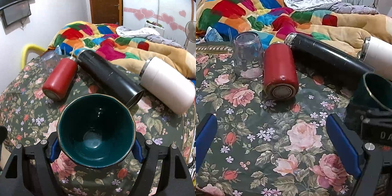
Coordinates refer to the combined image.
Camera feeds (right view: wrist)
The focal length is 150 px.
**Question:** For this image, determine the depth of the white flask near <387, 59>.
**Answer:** 29.6 centimetres.

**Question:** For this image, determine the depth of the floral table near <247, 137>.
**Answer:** 23.4 centimetres.

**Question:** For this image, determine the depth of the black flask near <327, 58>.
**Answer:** 29.3 centimetres.

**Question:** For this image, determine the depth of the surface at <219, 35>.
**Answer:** 52.8 centimetres.

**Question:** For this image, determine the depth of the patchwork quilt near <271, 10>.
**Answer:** 79.3 centimetres.

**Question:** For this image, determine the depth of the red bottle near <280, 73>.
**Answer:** 24.8 centimetres.

